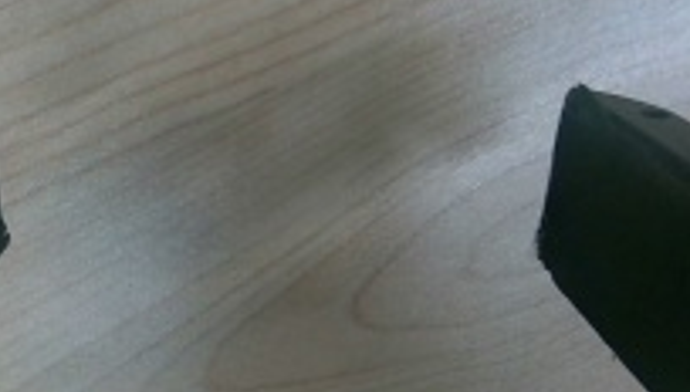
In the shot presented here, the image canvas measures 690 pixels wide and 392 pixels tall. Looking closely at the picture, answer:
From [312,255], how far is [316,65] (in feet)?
0.111

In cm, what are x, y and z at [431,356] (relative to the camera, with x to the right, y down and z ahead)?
(1.5, 2.9, 14.2)

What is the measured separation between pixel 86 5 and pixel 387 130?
0.055 m

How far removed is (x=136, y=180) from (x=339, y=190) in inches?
1.40

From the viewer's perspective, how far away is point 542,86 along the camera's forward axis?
12.9cm

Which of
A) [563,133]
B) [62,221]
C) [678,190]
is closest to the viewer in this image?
[678,190]

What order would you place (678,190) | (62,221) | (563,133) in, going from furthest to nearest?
(62,221), (563,133), (678,190)

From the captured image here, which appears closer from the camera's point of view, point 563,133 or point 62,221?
point 563,133

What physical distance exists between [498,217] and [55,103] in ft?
0.262

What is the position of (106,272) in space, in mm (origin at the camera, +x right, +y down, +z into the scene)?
(-44, 14, 130)

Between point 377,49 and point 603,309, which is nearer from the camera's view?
point 603,309

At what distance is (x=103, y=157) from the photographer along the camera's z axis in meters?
0.124

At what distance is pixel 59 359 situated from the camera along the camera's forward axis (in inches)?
5.28

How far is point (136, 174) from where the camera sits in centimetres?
12.5

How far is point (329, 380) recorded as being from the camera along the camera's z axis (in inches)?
5.56

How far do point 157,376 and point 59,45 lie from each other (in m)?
0.064

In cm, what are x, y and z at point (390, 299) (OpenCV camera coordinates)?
(0.8, 1.8, 13.7)

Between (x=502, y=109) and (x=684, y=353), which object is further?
(x=502, y=109)

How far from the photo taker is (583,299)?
0.342 feet

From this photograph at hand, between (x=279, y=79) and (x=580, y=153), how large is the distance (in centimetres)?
4.8

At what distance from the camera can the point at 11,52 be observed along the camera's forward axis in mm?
116

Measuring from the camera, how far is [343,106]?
0.413ft

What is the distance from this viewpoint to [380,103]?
126mm
